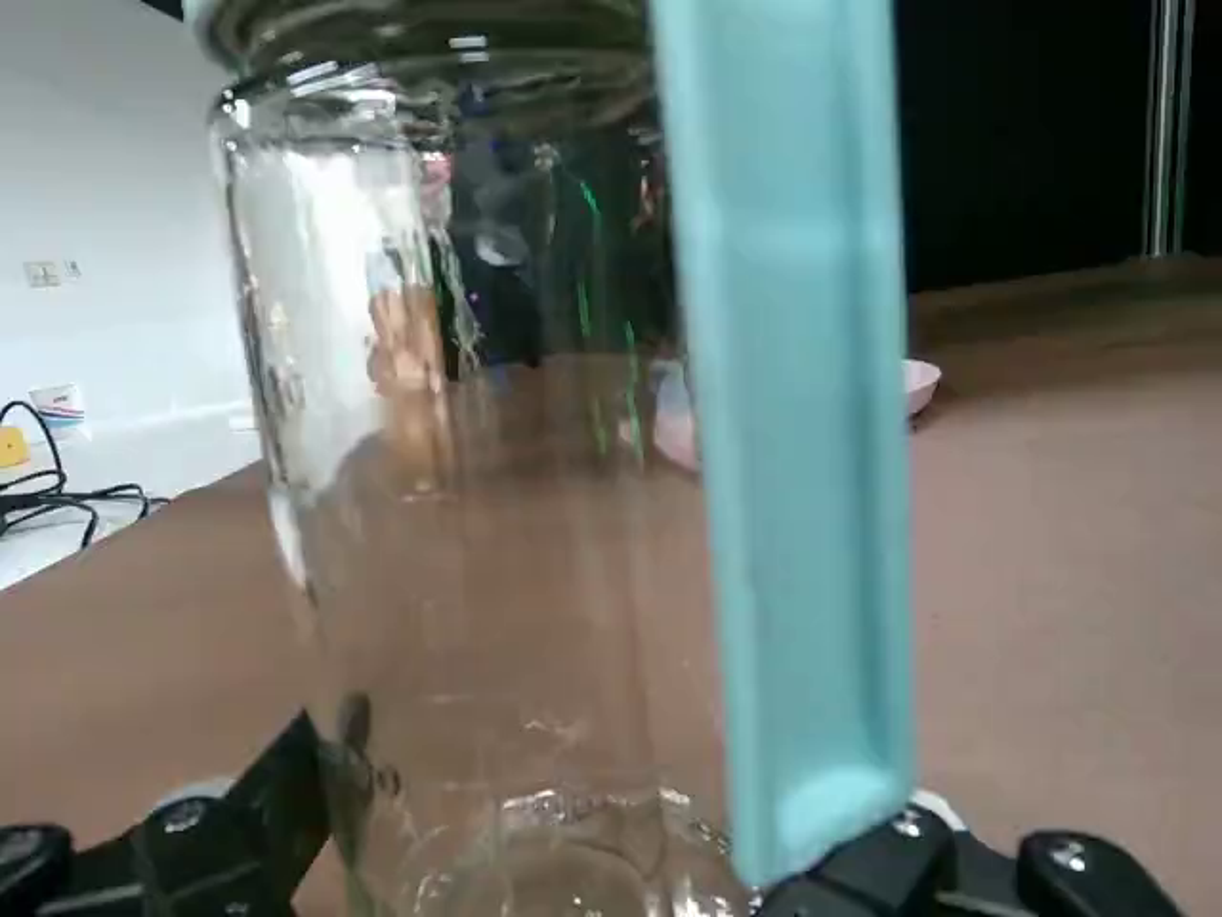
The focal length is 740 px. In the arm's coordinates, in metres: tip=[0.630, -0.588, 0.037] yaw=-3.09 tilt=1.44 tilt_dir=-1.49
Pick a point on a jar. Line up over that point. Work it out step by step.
Jar: at (443, 163)
Where the gripper would land: (605, 848)
Gap right in the image ≈ 0.007 m (measured parallel to the ground, though from here the point appears left of the landing spot)
Gap up in the image ≈ -0.044 m (measured parallel to the ground, though from here the point appears above the landing spot)
Image right, in the arm's axes = (cos(yaw), sin(yaw)) = (cos(-3.09), sin(-3.09)) = (-0.999, -0.052)
Image up, in the arm's axes = (-sin(yaw), cos(yaw)) = (0.052, -0.999)
Move = gap right × image right + gap up × image up = 0.007 × (-0.999, -0.052) + (-0.044) × (0.052, -0.999) = (-0.009, 0.044) m
New position = tip + move = (0.630, -0.588) + (-0.009, 0.044) = (0.621, -0.544) m
Distance to move = √((-0.009)² + 0.044²) = 0.045 m
Lined up before moving (within 0.02 m)? 0.045 ≥ 0.02, so no
